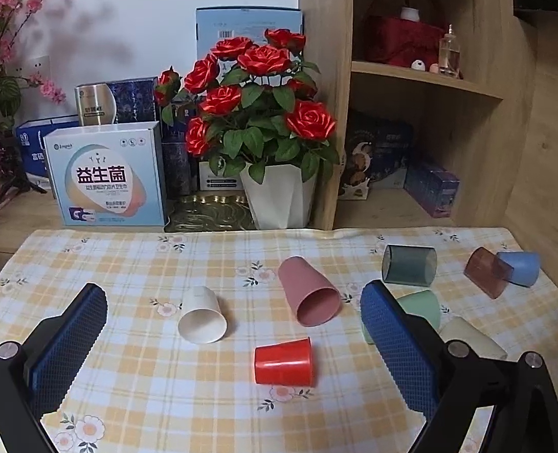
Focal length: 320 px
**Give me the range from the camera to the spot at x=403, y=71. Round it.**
19 inches

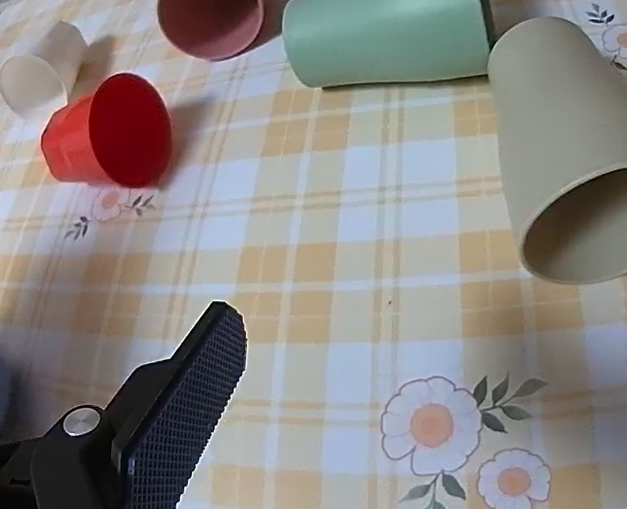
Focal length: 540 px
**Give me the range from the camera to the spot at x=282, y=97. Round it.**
12 inches

